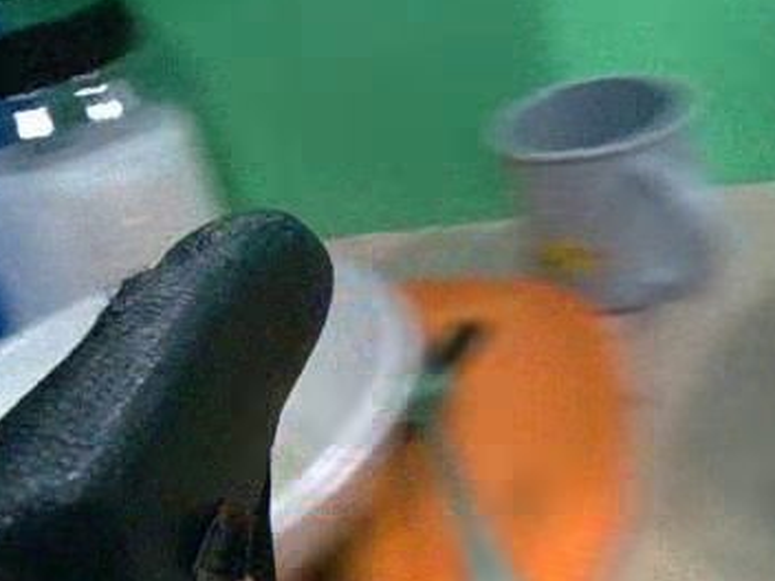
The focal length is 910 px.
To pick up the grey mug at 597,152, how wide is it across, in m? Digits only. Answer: 0.072
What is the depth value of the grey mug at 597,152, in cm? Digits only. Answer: 34.0
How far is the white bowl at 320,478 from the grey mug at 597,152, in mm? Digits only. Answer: 164
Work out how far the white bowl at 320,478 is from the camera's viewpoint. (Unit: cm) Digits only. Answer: 22.6
